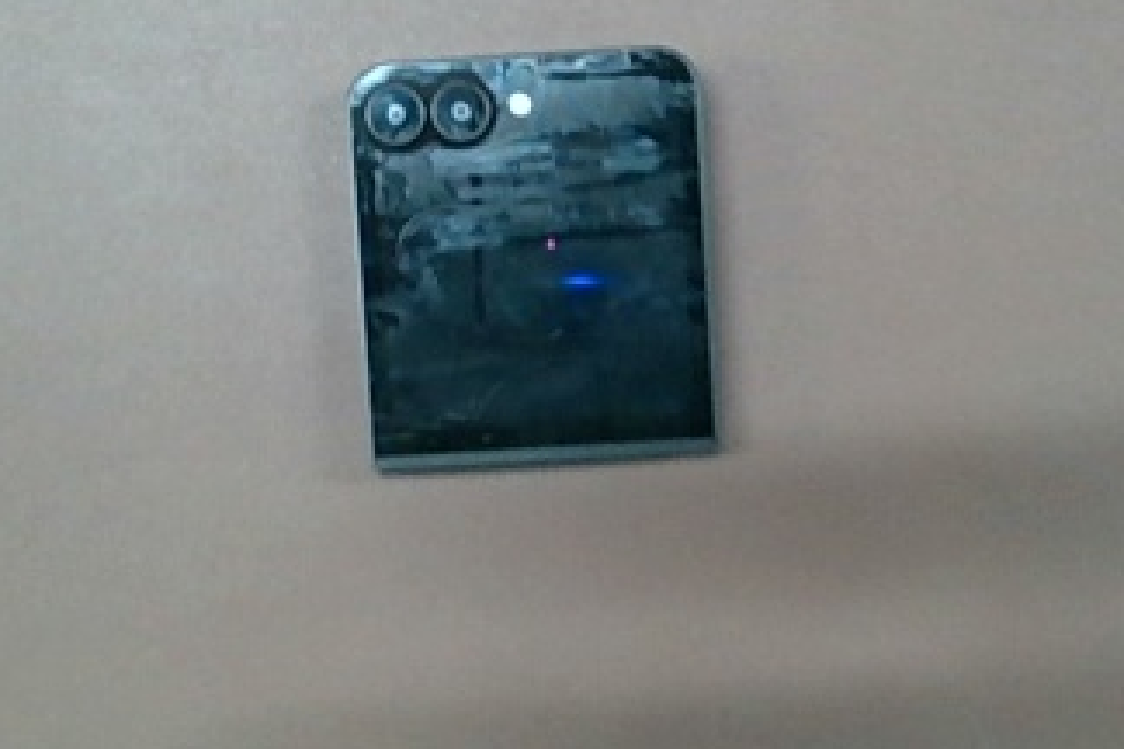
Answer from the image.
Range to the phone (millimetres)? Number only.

272

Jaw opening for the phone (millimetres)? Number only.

70

